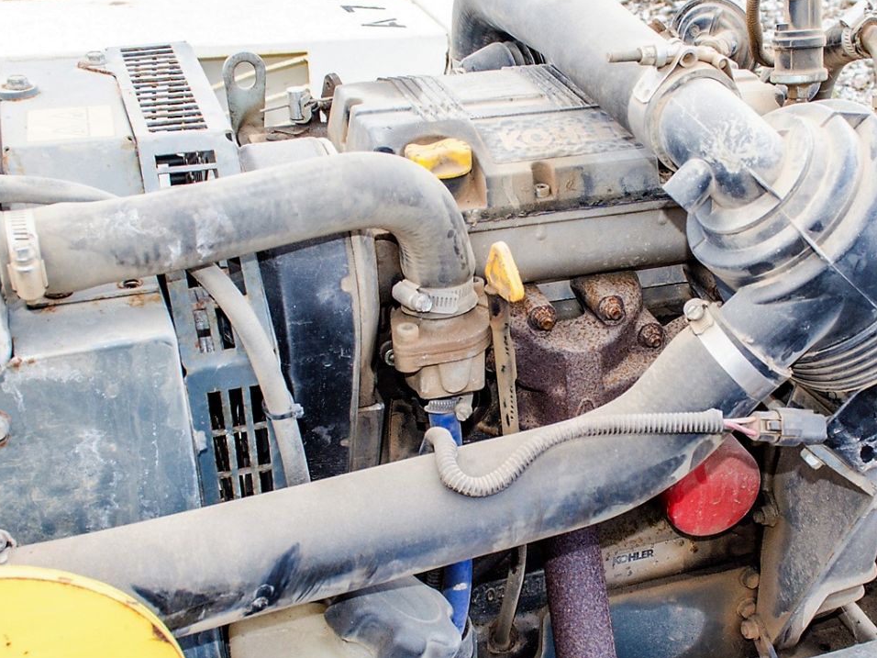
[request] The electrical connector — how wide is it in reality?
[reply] 2.4 centimetres
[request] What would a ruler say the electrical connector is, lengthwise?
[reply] 6.3 centimetres
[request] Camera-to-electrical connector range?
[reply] 115.4 centimetres
